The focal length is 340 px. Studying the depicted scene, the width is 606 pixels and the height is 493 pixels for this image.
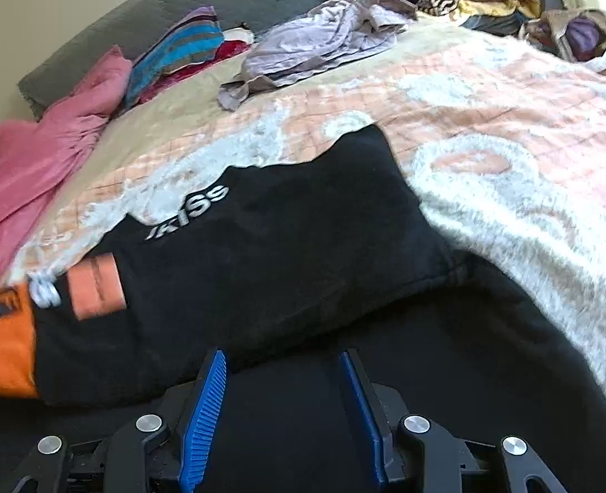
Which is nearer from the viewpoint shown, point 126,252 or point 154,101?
point 126,252

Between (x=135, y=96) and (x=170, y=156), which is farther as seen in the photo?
(x=135, y=96)

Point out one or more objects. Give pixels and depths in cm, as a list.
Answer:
- bed (535, 130): 25.0 cm
- black sweatshirt (284, 244): 22.7 cm

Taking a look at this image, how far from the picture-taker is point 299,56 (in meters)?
0.634

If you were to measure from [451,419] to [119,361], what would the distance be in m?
0.192

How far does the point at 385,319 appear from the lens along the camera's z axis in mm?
170

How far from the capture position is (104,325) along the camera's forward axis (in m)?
0.210

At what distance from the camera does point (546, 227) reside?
174 mm

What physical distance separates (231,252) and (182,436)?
0.588ft

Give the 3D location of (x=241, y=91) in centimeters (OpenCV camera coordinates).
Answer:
(-11.9, -31.1, 62.5)

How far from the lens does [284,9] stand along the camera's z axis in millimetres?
1548

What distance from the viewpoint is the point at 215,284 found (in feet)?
0.737

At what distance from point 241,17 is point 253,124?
154.1 centimetres

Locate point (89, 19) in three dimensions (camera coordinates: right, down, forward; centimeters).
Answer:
(-133.3, -151.5, 151.0)

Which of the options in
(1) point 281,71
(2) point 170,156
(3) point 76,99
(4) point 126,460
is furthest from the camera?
(3) point 76,99

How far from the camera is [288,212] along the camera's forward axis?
246 mm

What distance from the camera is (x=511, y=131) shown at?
25.9cm

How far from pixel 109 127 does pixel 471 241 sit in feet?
5.316
